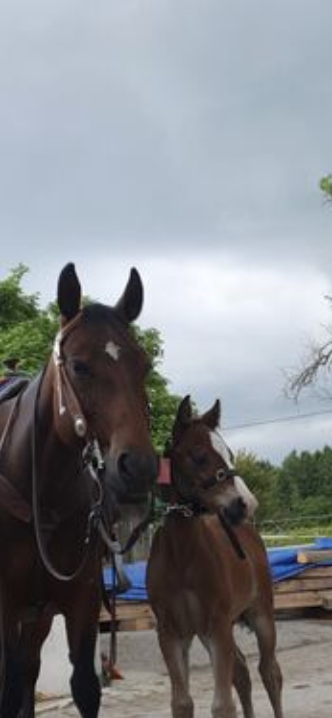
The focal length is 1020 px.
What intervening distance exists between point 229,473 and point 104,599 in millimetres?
1495

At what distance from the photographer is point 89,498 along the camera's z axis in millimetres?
5265

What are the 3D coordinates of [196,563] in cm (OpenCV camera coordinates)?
(15, 100, 495)

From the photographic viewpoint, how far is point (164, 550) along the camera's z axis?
201 inches

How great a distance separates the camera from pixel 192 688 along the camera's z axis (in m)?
10.4

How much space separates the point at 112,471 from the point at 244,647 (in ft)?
30.8

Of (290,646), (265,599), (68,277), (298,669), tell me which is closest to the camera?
(68,277)

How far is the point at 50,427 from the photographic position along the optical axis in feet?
16.7

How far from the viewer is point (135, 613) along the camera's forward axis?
45.5 ft

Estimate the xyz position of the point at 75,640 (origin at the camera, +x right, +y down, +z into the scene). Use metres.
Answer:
(-0.46, 1.44, 5.16)

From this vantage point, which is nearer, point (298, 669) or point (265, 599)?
point (265, 599)

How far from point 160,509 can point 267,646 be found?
4.00ft

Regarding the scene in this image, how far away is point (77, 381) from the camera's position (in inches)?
183

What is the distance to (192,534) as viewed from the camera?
16.6 ft

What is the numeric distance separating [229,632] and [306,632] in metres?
9.73

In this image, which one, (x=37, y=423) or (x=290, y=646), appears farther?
(x=290, y=646)

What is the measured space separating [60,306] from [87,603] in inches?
61.7

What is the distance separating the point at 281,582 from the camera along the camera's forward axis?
1545cm

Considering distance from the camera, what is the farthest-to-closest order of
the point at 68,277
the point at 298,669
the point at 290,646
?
the point at 290,646 > the point at 298,669 > the point at 68,277

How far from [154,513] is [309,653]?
303 inches

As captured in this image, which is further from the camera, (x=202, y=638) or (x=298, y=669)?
(x=298, y=669)

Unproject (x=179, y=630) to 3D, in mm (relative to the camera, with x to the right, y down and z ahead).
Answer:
(66, 1353, 5009)

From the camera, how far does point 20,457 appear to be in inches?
202
